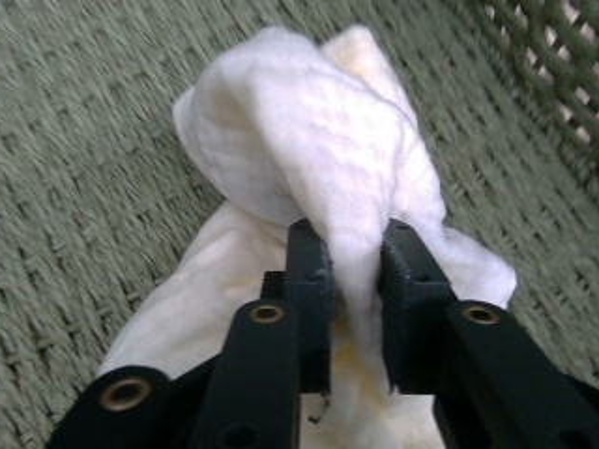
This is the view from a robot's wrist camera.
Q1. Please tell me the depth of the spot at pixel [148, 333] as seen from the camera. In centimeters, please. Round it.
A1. Roughly 11 centimeters.

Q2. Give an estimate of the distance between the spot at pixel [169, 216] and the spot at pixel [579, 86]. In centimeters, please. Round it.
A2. Roughly 14 centimeters.

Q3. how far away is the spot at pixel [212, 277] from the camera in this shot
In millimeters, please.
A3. Roughly 117 millimeters.

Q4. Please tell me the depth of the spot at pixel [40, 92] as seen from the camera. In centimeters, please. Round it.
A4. Roughly 15 centimeters.

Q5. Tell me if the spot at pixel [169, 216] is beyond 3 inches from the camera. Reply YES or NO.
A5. YES.

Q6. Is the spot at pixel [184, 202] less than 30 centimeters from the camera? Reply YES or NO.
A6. YES.

